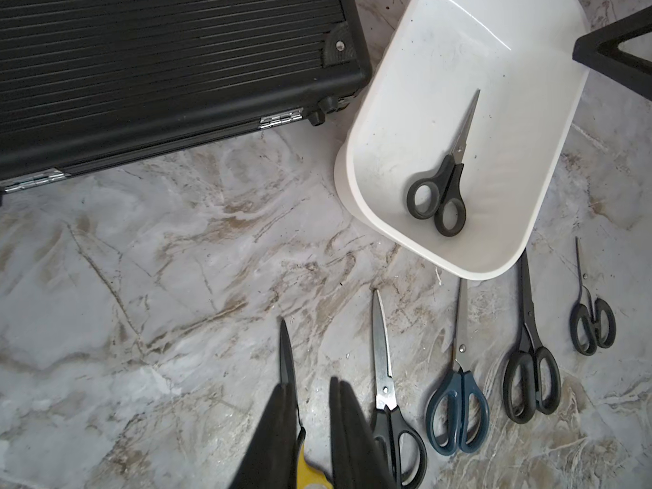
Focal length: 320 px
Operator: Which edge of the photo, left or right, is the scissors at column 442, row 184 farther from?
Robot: left
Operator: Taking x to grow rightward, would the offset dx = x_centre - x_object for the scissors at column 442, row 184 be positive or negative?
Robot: negative
